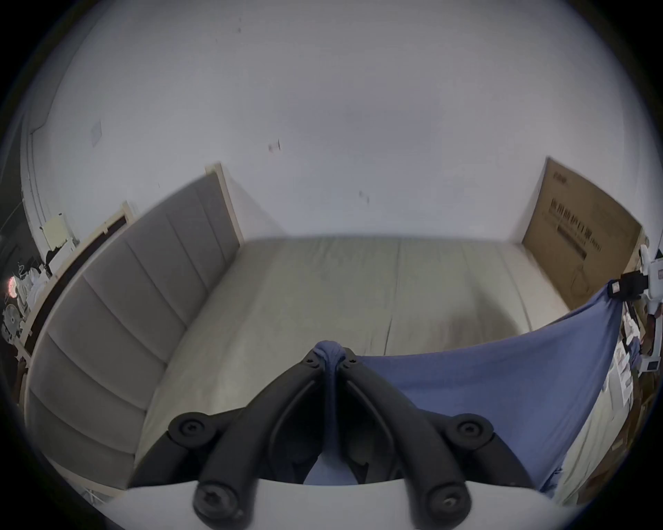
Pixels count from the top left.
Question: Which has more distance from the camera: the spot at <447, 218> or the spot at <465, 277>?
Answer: The spot at <447, 218> is the more distant one.

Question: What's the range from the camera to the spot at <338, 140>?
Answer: Maybe 60.3 cm.

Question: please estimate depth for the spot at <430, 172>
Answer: Its depth is about 63.4 cm.

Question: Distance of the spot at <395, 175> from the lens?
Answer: 66.4 cm from the camera.

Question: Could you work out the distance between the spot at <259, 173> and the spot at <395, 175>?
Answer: About 53.2 cm, straight-line.

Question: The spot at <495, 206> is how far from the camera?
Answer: The camera is 66.1 cm from the spot at <495, 206>.

